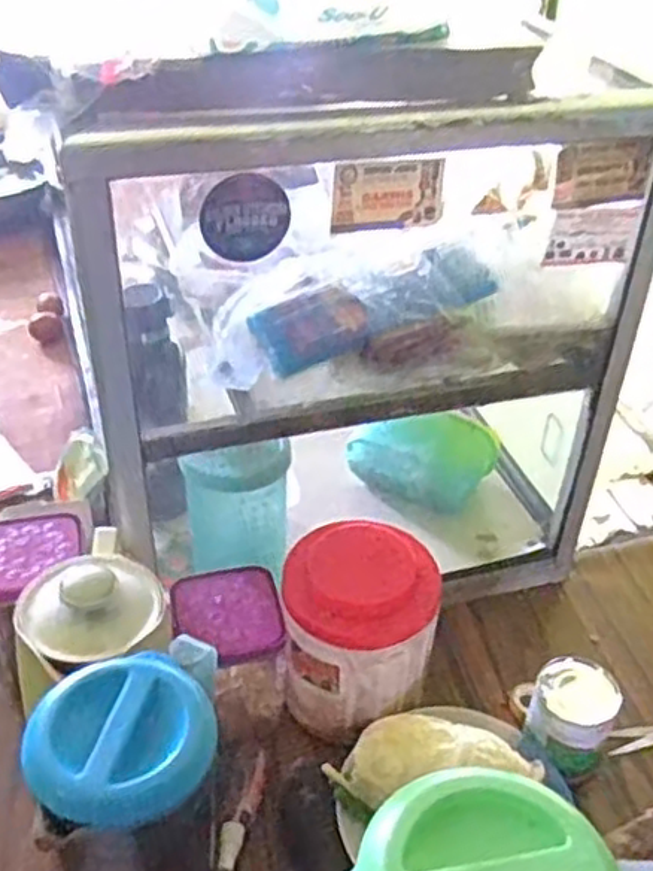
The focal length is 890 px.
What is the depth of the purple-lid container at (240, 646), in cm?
83.4
